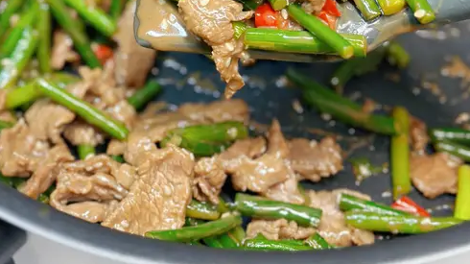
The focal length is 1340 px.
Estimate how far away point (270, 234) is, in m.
0.481
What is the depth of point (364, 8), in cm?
46.1
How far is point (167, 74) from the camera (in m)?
0.556
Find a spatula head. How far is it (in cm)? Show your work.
Location: (178, 40)
Opposite edges: (138, 2), (411, 29)
Span in pixels = √((411 − 138)² + (29 − 2)²) = 274 px
Physical span ≈ 9.5 cm
Distance from the camera = focal length × physical span ÷ span in pixels = 1340 × 9.5 ÷ 274 = 46.5 cm
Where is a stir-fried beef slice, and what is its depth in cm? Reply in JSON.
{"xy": [215, 27], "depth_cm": 44.8}
